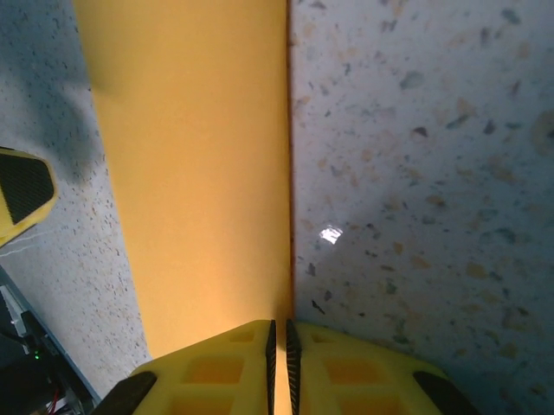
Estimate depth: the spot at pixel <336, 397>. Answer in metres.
0.056 m
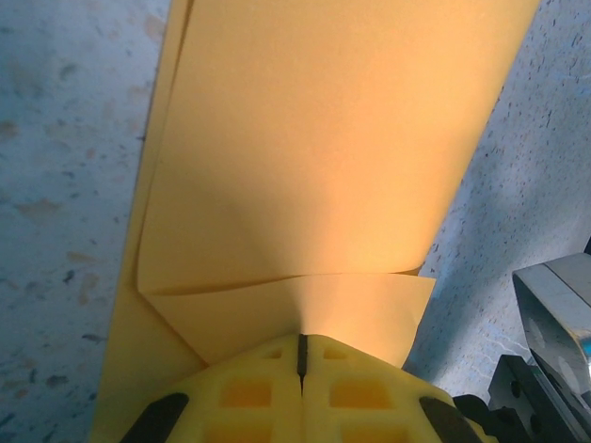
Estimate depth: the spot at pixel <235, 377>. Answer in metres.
0.069 m
